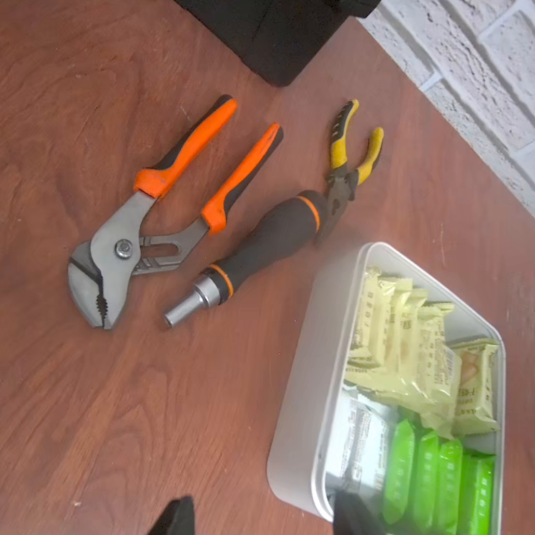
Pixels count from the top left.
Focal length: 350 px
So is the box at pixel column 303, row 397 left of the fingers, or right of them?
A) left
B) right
B
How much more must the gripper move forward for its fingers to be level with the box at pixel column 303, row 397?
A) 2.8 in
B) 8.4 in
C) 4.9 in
C
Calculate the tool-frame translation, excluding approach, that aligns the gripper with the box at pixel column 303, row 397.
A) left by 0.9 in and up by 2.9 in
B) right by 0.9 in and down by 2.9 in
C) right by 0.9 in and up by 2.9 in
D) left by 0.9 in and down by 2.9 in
B
